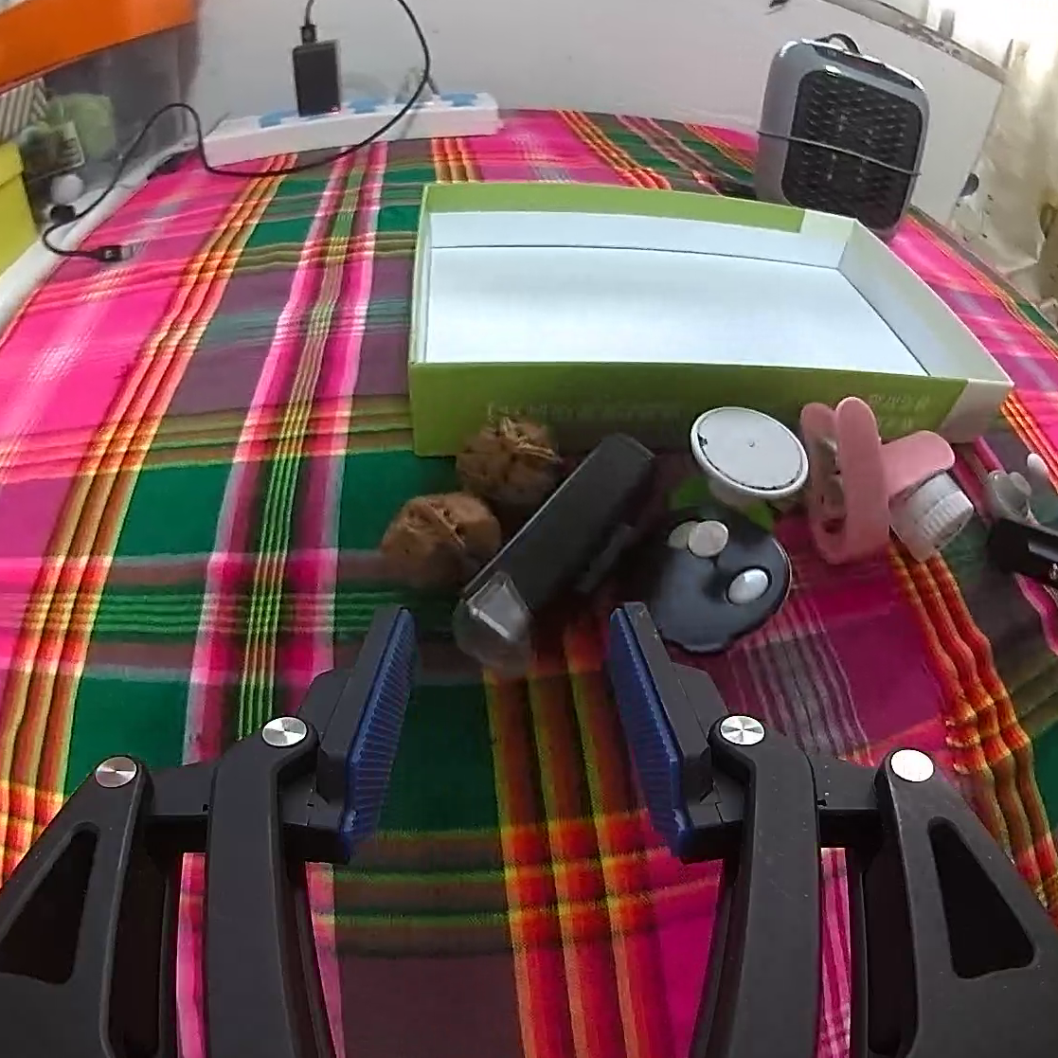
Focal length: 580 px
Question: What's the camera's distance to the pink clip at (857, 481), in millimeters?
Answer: 147 mm

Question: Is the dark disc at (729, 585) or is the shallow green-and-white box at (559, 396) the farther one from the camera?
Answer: the shallow green-and-white box

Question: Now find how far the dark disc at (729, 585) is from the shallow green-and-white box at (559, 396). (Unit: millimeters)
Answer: 78 mm

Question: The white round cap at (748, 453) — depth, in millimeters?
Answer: 145 mm

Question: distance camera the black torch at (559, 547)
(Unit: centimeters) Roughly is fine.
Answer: 13 cm

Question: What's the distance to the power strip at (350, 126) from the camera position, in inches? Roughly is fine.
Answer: 16 in

